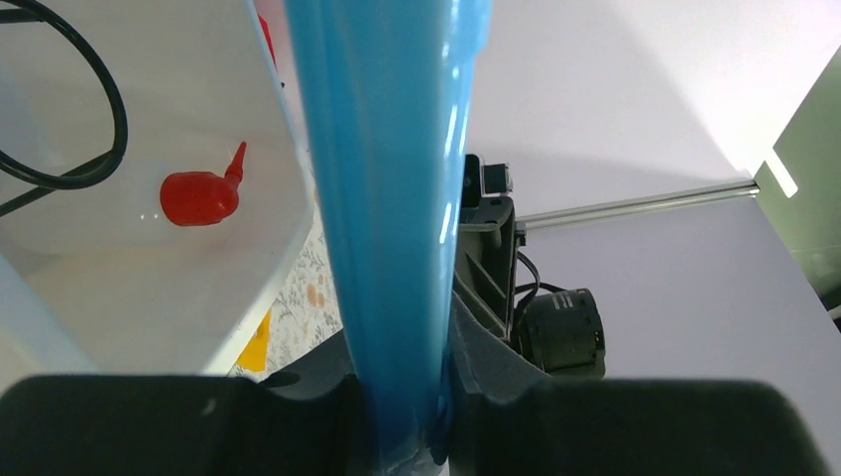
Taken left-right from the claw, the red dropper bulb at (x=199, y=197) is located 129 mm to the left.
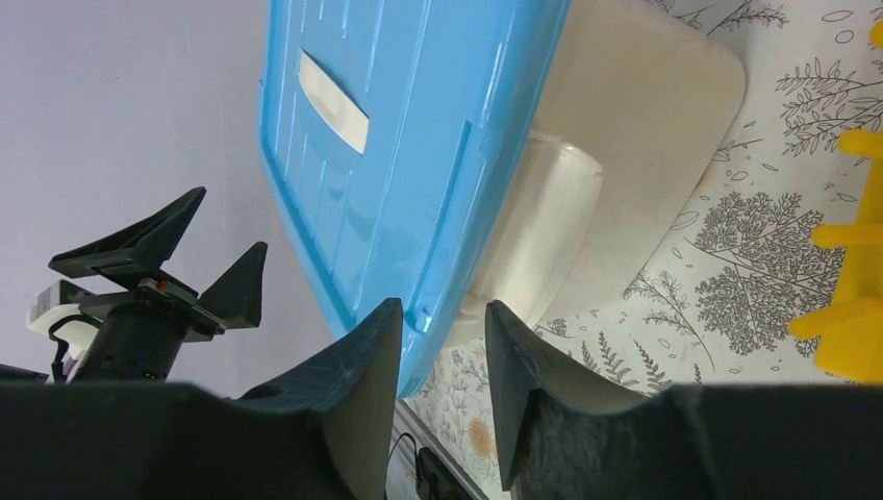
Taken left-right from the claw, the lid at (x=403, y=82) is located 17 mm to the left.
